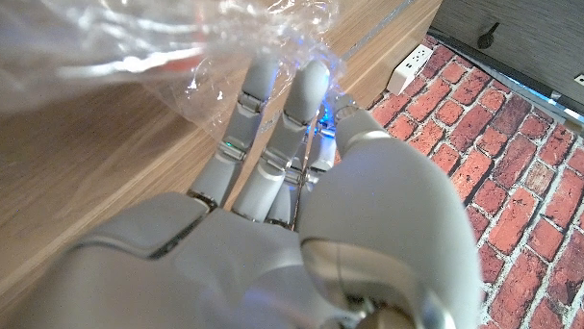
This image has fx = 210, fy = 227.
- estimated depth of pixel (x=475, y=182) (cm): 56
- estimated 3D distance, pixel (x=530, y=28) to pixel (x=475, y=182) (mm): 1434
